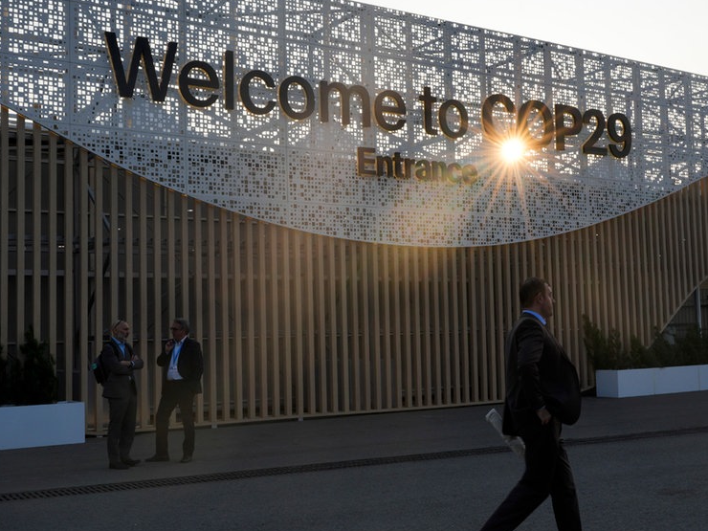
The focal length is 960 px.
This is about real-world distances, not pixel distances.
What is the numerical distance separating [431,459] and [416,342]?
6848 mm

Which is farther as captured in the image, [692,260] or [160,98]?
[692,260]

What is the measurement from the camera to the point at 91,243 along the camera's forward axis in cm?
1451

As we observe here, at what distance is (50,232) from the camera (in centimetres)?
1374

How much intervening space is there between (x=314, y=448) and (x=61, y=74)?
6.67 m

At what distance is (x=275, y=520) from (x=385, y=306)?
33.1ft

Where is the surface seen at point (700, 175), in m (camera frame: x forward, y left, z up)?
(22.20, -8.07, 2.09)

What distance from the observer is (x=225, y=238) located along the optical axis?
15.4 metres

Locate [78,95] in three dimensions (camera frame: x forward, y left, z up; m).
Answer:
(14.33, 4.09, 2.53)

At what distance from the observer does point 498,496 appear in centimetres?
811

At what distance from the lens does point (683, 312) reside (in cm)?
3344

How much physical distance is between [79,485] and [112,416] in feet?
4.57

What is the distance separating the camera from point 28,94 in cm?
1385

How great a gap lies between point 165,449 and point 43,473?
141cm

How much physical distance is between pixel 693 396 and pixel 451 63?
8.17 m

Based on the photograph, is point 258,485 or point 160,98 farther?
point 160,98

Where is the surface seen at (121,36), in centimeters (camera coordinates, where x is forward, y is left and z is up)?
(1479, 356, 351)

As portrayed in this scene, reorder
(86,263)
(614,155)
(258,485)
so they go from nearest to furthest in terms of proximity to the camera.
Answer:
(258,485) < (86,263) < (614,155)

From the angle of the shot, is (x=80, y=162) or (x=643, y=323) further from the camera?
(x=643, y=323)

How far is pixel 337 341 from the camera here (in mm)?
16664

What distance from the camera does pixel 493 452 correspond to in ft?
36.8

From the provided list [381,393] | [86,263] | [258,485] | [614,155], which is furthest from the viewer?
[614,155]

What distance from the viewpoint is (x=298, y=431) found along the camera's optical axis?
14353 millimetres
